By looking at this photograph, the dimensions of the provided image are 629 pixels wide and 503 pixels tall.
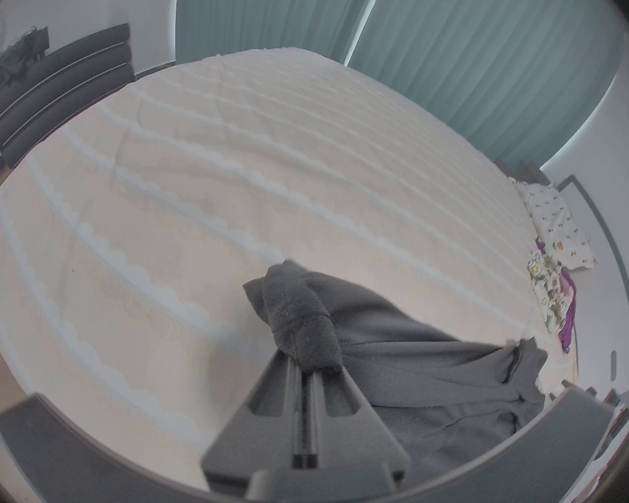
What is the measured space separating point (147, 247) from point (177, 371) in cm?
10.5

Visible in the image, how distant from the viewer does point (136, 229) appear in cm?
13.3

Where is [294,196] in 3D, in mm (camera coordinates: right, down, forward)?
(-22, -63, 211)

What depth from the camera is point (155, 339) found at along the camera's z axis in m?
0.108

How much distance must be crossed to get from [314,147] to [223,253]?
212 mm

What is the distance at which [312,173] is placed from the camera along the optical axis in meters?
0.238

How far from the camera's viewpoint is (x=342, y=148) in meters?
0.292

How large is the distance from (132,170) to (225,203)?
0.421 feet

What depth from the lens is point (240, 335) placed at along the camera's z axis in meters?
0.133

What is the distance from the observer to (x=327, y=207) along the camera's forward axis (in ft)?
0.722

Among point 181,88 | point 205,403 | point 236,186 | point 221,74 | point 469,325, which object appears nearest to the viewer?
point 205,403

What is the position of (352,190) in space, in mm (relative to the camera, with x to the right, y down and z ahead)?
(52, -82, 249)

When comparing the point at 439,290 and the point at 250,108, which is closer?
the point at 439,290

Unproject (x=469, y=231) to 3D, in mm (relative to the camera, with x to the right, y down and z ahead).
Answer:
(311, -37, 326)

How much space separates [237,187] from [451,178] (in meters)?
0.510

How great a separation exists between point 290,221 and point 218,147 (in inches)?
5.52

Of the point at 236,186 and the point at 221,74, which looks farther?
the point at 221,74

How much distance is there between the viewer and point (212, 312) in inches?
5.23

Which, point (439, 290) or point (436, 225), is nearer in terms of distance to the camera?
point (439, 290)

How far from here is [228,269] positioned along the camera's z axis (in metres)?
0.151

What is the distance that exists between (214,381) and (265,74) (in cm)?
62.5

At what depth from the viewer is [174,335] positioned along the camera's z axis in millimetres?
115

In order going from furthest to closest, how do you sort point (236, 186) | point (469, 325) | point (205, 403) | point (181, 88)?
point (181, 88) → point (469, 325) → point (236, 186) → point (205, 403)
